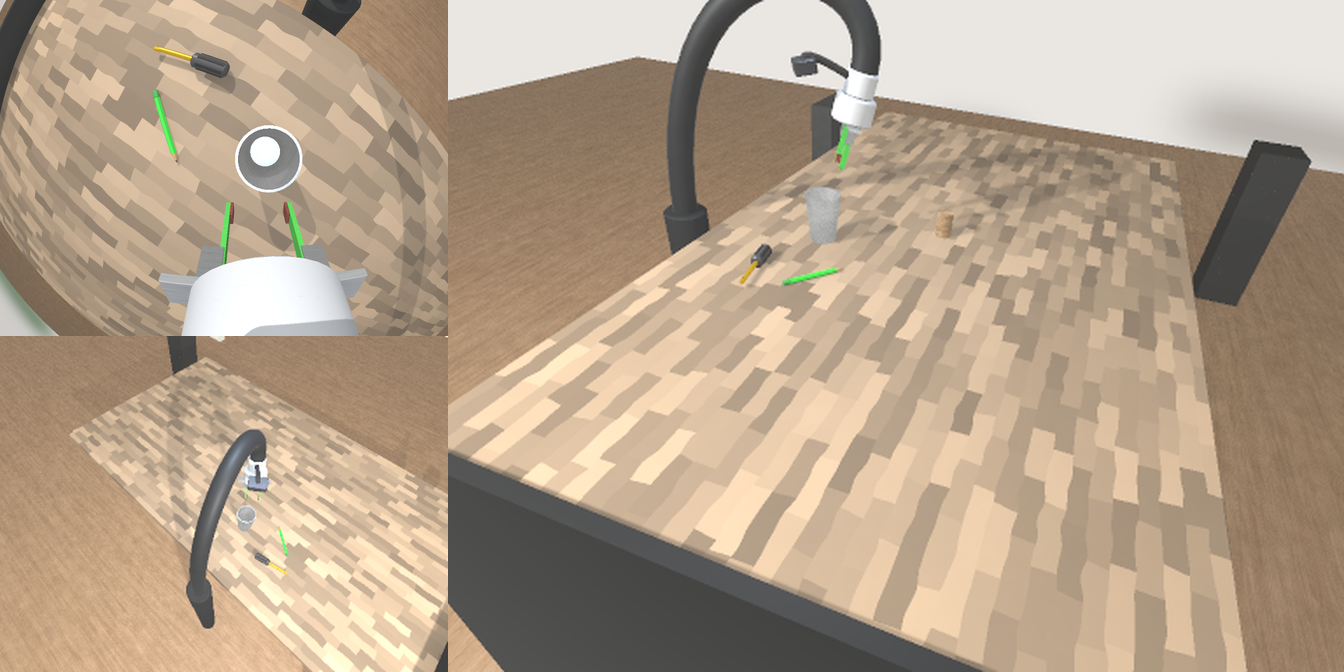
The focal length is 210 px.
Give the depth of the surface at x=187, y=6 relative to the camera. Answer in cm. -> 29.8 centimeters.
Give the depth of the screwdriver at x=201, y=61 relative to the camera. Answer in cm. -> 28.8 centimeters.
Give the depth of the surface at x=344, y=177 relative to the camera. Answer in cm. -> 30.8 centimeters.
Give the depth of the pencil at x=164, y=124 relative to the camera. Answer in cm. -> 32.7 centimeters.
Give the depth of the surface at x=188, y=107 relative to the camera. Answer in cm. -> 32.7 centimeters.
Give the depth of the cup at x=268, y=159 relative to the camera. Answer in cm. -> 31.8 centimeters.
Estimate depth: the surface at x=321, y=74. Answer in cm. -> 28.7 centimeters.
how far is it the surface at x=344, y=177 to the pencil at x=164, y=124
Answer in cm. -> 30.2 centimeters.
